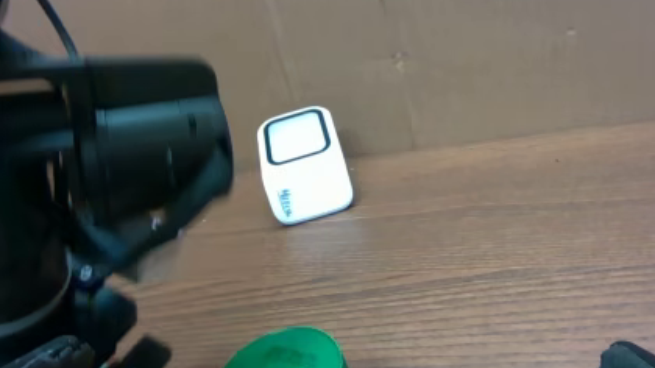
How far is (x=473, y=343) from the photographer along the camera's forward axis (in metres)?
0.333

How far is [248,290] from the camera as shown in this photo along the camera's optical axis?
0.466m

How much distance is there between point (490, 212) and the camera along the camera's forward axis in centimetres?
46.9

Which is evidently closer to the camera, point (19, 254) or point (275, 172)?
point (19, 254)

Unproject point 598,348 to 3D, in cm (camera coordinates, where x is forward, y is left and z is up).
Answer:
(29.9, -16.6, -10.1)

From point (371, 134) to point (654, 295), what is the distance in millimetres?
401

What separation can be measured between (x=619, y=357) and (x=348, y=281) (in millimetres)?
357

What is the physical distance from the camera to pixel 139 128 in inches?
8.10

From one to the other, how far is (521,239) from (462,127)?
0.231 m

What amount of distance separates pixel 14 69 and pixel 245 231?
0.405 metres

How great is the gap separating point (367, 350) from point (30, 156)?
0.250 meters

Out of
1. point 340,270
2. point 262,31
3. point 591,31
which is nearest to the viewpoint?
point 340,270

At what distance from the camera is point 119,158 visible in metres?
0.202

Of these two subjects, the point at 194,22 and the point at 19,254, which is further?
the point at 194,22

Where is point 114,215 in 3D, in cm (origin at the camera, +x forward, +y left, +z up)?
(21.0, 8.6, -1.3)

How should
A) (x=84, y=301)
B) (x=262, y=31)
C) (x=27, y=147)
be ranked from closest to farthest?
1. (x=27, y=147)
2. (x=84, y=301)
3. (x=262, y=31)

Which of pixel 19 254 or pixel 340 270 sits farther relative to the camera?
pixel 340 270

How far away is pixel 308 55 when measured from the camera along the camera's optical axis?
2.088 ft

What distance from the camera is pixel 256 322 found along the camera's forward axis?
422 mm

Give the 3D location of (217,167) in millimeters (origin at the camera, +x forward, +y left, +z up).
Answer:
(222, 47, 7)

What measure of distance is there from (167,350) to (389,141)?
436 millimetres

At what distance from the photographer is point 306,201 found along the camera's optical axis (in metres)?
0.543

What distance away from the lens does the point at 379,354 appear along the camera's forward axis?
349mm
